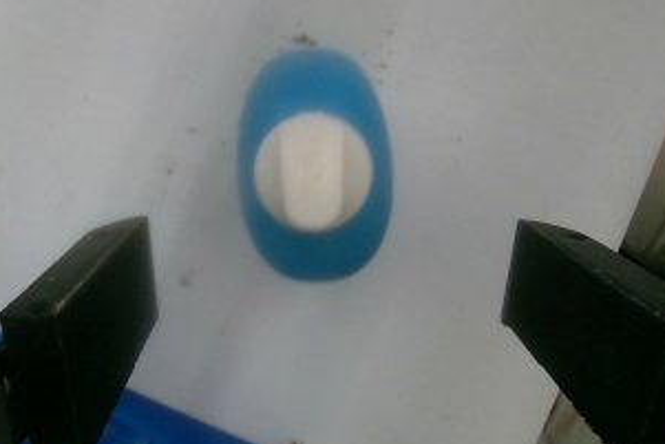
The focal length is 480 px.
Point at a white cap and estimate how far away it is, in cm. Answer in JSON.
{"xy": [312, 168], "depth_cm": 12.4}
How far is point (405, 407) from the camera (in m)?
0.321
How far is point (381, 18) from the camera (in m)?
0.314
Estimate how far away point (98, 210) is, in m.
0.332
